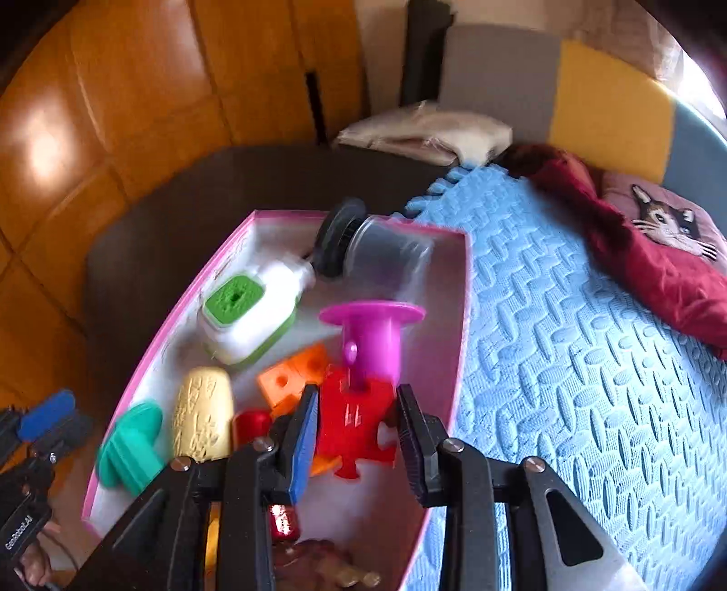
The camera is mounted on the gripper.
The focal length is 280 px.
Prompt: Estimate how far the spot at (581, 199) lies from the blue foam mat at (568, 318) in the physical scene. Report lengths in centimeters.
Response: 17.6 centimeters or so.

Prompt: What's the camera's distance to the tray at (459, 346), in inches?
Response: Roughly 5.2 inches from the viewpoint.

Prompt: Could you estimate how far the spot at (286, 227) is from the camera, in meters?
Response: It's roughly 0.227 meters from the lens.

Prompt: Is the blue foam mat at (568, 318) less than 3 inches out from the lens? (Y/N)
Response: N

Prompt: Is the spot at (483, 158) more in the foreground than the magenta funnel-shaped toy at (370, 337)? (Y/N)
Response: N

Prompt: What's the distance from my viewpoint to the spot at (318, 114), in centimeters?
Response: Roughly 91.8 centimeters.

